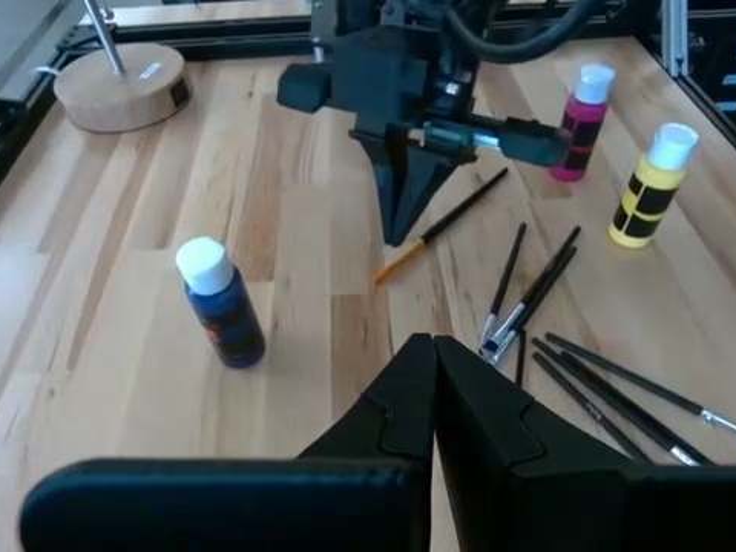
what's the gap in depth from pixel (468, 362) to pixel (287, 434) 8.7 inches
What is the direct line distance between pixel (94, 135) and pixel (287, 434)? 16.3 inches
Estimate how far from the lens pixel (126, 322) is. 14.7 inches
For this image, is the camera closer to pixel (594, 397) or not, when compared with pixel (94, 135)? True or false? True
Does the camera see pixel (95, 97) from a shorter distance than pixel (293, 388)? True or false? False
